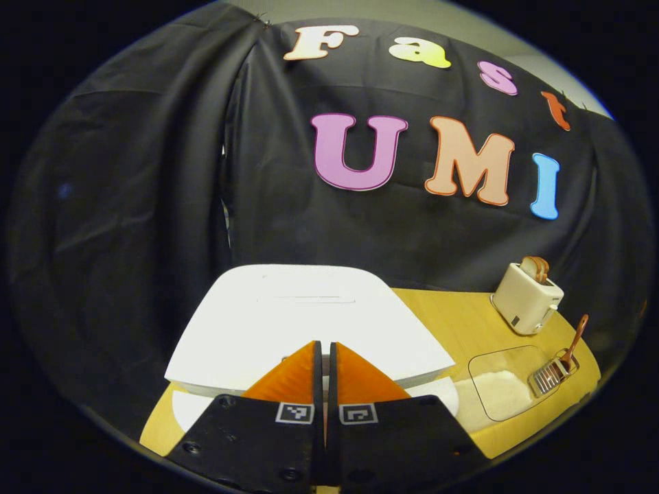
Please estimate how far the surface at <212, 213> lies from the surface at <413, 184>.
roughly 63 cm
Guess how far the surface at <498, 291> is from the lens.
roughly 53 cm
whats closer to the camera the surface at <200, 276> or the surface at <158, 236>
the surface at <158, 236>
